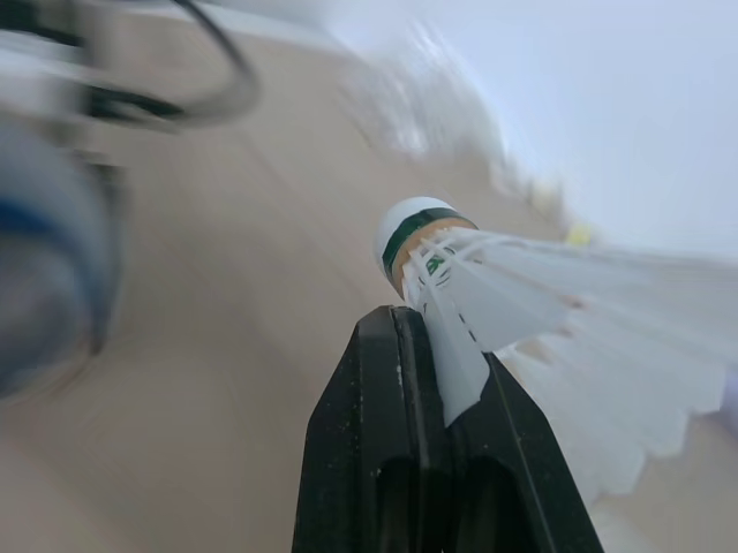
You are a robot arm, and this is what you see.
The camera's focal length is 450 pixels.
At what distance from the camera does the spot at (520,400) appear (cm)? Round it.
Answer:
6cm
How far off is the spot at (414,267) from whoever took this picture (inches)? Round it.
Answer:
4in
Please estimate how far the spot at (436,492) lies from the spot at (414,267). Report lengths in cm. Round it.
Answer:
5cm
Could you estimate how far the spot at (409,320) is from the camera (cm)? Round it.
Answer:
7cm
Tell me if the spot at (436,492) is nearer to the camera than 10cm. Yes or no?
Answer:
Yes
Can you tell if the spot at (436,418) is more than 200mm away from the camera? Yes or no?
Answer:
No
